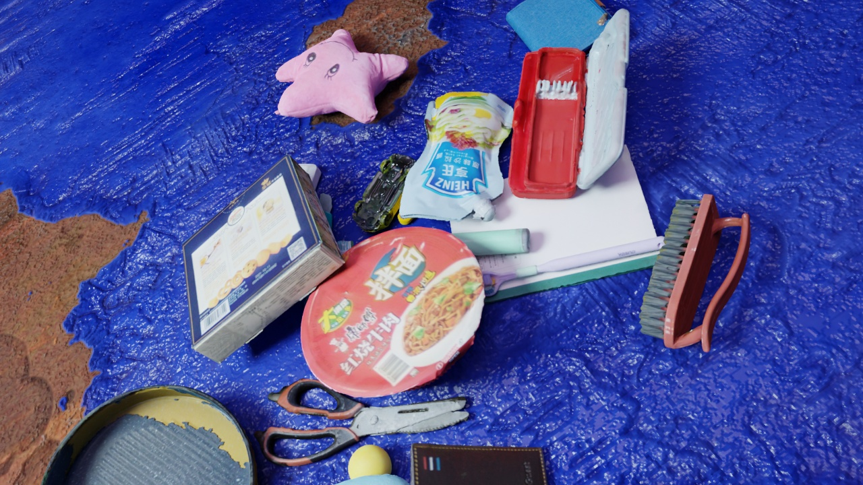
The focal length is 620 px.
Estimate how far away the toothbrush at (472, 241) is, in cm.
67.7
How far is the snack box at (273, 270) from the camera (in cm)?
69.7
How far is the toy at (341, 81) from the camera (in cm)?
83.0
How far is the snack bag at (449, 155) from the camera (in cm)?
71.6
